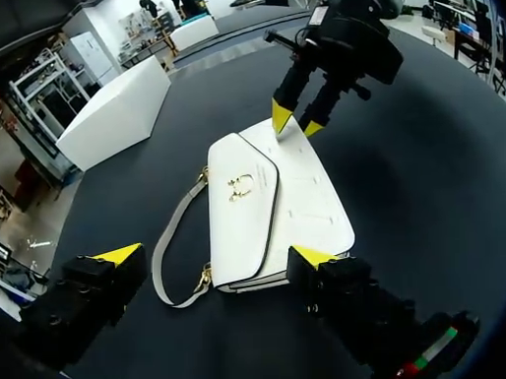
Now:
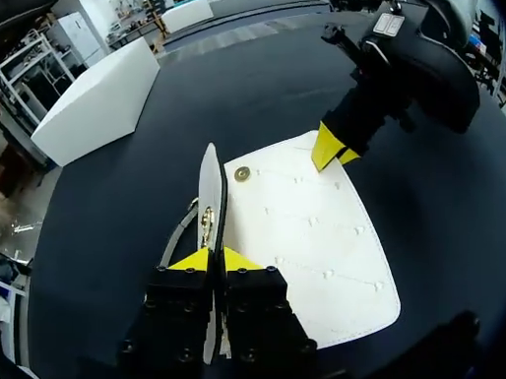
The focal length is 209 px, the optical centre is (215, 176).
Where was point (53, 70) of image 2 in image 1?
[68, 88]
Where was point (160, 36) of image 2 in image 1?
[171, 54]
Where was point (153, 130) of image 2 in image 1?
[166, 134]
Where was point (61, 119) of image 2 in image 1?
[84, 127]
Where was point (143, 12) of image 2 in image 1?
[152, 31]
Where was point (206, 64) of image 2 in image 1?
[211, 77]
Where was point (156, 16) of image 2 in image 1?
[165, 34]
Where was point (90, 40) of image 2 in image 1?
[102, 60]
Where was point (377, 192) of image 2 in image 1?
[355, 165]
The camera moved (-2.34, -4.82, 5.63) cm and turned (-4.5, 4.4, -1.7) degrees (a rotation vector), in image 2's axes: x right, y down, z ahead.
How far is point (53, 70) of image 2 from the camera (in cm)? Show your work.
Match in image 1: (68, 88)
Lens distortion: too large to triangulate
Depth by eye ≈ 259.8 cm
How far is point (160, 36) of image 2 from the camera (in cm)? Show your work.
Match in image 1: (171, 54)
Lens distortion: too large to triangulate
Depth by eye ≈ 435.7 cm
